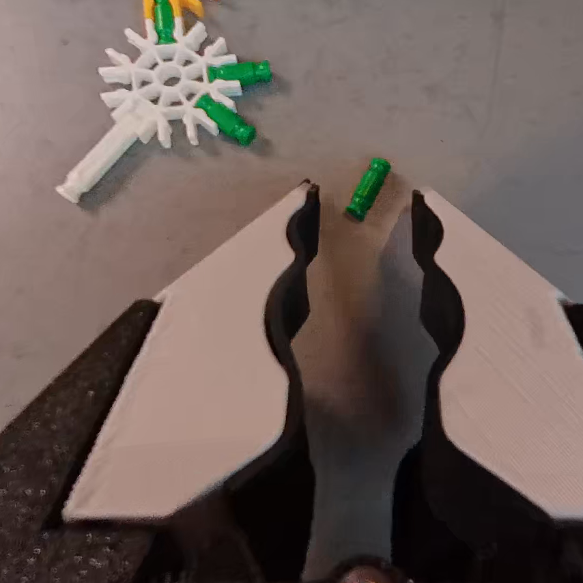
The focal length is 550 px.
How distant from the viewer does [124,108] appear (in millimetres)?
157

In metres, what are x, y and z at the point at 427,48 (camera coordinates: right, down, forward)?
(0.043, -0.076, 0.162)

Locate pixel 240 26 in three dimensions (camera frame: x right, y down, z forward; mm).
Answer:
(-14, -81, 165)

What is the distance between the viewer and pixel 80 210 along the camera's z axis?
15.9 cm

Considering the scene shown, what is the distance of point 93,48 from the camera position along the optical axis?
0.166 metres

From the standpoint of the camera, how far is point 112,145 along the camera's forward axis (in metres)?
0.156

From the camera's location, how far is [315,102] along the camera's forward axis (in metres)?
0.161

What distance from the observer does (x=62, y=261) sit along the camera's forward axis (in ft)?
0.515

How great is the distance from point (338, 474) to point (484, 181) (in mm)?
92

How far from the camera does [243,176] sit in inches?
6.25

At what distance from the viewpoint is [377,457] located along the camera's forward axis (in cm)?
14.7

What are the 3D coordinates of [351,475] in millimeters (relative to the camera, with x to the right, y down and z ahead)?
(17, 47, 146)

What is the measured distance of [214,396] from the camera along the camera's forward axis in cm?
8.2
